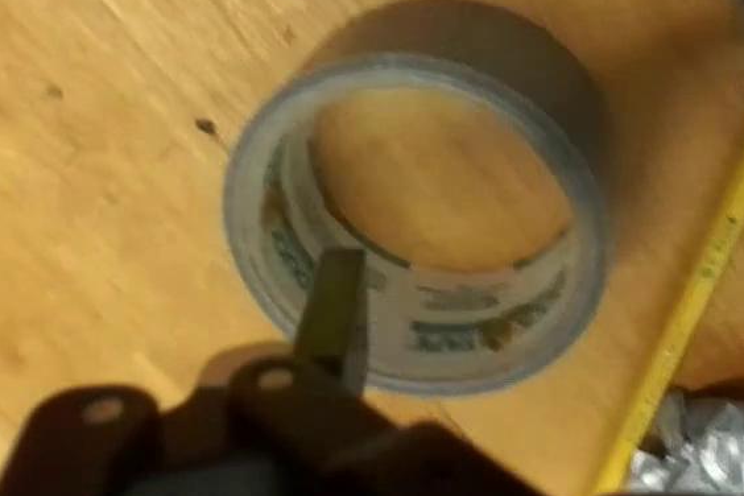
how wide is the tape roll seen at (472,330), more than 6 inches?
no
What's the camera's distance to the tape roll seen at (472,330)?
9.8 inches
